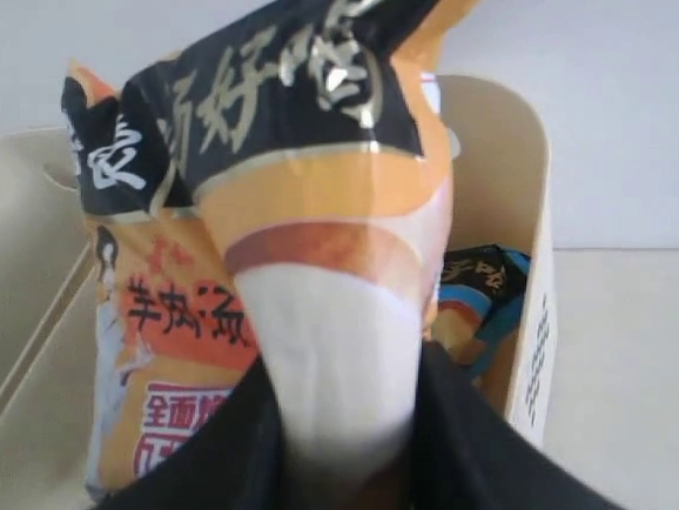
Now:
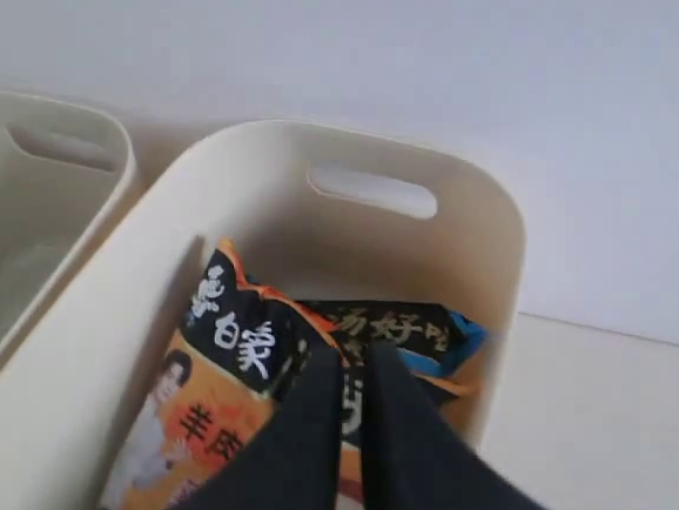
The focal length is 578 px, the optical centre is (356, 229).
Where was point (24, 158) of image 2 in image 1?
[68, 194]
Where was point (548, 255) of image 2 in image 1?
[601, 173]
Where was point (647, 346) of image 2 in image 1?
out of view
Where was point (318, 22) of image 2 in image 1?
out of view
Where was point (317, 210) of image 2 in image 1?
hidden
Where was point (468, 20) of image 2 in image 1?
out of view
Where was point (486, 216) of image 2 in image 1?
[497, 137]
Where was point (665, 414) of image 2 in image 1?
out of view
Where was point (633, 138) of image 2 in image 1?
out of view
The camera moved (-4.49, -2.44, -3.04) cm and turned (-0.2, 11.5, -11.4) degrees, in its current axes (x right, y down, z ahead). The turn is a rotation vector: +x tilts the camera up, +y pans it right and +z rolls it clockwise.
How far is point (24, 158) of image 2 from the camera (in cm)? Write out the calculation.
Match in image 1: (68, 194)
Lens distortion: small
Corrected for the turn = (68, 194) rotated by (0.2, -11.5, 11.4) degrees = (-79, 111)
Shift in x = -79 - 24 = -103 px
Pixels from centre = -79 - 356 = -435 px
Depth = (focal length * move right - pixels from centre * move ahead) / shift = (578 * (-4.49) - (-435) * (-3.04)) / (-103) = (-2595.22 - 1322.4) / (-103) = -3917.62 / (-103) = 38.0 cm
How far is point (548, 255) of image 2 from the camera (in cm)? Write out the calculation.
Match in image 1: (601, 173)
Lens distortion: small
Corrected for the turn = (601, 173) rotated by (0.2, -11.5, 11.4) degrees = (480, 210)
Shift in x = 480 - 548 = -68 px
Pixels from centre = 480 - 356 = 124 px
Depth = (focal length * move right - pixels from centre * move ahead) / shift = (578 * (-4.49) - 124 * (-3.04)) / (-68) = (-2595.22 - (-376.96)) / (-68) = -2218.26 / (-68) = 32.6 cm
